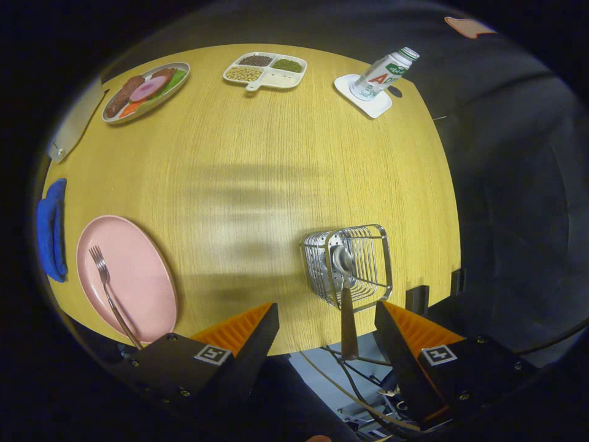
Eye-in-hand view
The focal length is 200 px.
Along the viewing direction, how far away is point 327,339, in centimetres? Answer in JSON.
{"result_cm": 27.5}
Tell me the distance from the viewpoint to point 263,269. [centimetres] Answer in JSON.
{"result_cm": 27.1}
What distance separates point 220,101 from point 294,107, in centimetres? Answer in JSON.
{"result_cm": 14.3}
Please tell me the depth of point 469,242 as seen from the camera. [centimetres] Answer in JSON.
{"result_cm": 56.4}
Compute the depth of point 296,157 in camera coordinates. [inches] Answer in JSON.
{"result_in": 11.9}
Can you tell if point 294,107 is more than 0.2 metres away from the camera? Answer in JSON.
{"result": true}
